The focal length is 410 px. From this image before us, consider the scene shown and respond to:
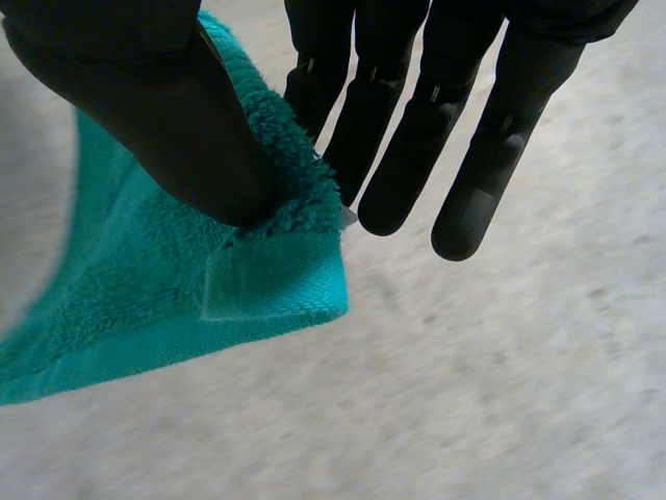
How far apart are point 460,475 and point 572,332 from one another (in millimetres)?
255

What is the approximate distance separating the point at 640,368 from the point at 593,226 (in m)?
0.213

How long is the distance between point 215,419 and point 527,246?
48.5cm

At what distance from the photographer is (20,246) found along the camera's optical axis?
0.483 meters

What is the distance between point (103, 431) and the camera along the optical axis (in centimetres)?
44.7

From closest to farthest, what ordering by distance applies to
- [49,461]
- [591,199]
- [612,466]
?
[49,461]
[612,466]
[591,199]

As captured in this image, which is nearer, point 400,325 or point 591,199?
point 400,325

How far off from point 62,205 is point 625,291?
2.587 ft

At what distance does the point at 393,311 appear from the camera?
544 millimetres

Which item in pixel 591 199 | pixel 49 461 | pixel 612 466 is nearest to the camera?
pixel 49 461

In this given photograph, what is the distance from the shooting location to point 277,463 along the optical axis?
472 mm

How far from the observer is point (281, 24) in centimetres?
63.7

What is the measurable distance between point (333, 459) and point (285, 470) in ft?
0.188

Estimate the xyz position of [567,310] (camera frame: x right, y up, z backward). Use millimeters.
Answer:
(343, -92, -585)

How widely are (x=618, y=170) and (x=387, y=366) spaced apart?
0.505m

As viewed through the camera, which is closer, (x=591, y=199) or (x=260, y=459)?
(x=260, y=459)

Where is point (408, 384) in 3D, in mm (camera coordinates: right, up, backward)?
(101, -176, -523)

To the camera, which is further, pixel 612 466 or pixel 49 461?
pixel 612 466

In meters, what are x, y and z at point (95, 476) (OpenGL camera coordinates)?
(-0.251, -0.246, -0.434)

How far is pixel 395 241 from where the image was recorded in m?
0.572

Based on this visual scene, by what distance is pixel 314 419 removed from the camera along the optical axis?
1.615 ft

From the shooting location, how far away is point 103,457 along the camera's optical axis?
0.440 metres

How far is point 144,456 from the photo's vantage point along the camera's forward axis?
1.467ft
